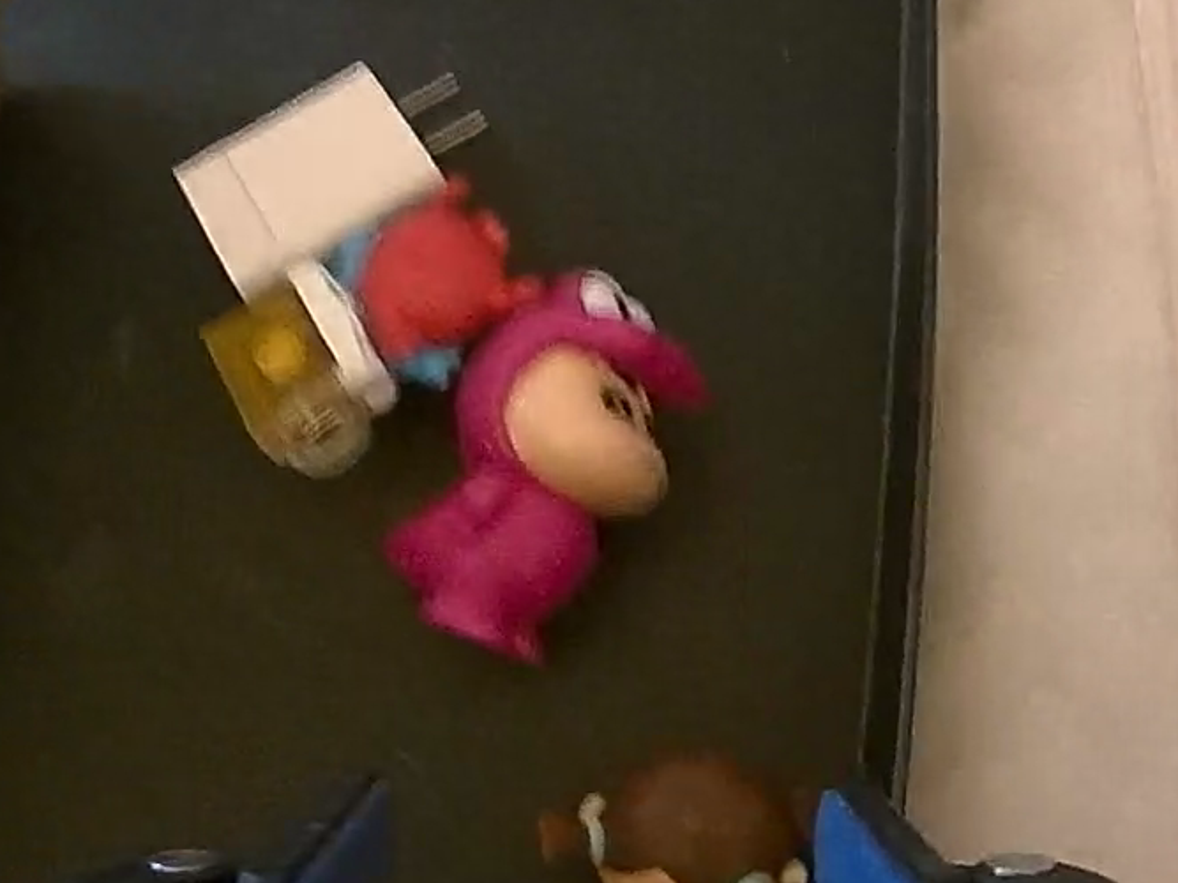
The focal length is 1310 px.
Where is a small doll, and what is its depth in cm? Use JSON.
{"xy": [562, 385], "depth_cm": 21.3}
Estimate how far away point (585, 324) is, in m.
0.215
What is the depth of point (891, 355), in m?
0.244
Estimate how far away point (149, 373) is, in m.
0.259
